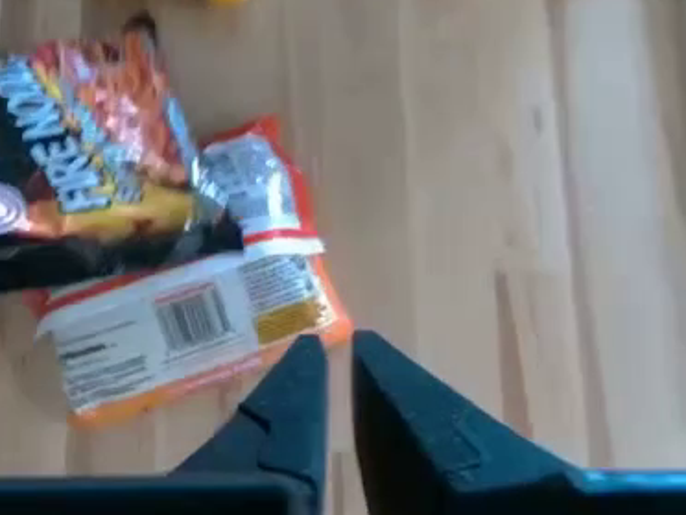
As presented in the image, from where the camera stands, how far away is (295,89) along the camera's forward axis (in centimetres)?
32.8

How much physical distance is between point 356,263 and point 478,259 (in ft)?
0.22

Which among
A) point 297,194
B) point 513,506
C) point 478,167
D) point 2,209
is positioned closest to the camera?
point 513,506

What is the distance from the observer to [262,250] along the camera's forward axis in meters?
0.28

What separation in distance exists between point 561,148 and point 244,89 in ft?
0.59

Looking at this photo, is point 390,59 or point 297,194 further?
point 390,59

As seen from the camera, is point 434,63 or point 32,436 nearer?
point 32,436

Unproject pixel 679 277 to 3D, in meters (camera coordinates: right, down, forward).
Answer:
(0.183, 0.011, 0.347)

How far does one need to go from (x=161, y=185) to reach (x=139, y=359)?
0.08 m

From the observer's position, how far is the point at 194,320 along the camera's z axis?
26.8cm

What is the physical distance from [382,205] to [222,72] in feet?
0.38

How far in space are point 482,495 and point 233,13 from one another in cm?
32.5

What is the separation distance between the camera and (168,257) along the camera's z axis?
25.5cm

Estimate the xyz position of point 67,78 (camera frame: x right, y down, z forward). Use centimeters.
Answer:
(-12.2, -7.9, 25.2)

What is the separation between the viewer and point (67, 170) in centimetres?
23.4

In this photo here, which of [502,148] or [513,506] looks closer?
[513,506]

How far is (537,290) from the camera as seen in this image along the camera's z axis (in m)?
0.33

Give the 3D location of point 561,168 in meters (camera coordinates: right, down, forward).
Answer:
(0.120, -0.050, 0.346)

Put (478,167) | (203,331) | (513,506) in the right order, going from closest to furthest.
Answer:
1. (513,506)
2. (203,331)
3. (478,167)

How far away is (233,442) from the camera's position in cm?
6.6

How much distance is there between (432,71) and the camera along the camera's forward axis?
1.124 feet

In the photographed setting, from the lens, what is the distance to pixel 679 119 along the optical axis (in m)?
0.36

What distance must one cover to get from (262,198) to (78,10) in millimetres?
155
